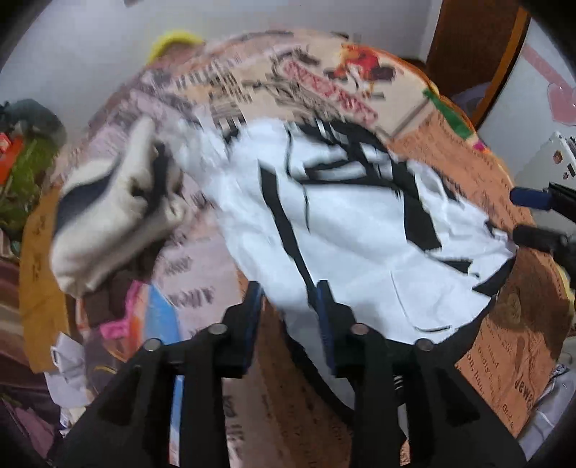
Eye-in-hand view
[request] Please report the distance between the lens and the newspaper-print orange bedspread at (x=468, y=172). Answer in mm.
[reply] Roughly 243 millimeters from the viewpoint.
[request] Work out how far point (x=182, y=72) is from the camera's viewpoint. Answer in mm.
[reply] Point (x=182, y=72) sits about 383 millimeters away.
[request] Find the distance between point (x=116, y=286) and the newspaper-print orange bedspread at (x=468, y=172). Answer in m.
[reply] They're about 0.514 meters apart.
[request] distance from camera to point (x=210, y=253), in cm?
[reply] Roughly 20.3 centimeters from the viewpoint.
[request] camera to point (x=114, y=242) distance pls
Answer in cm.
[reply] I'd say 16.4 centimeters.
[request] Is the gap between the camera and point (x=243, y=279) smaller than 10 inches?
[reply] Yes
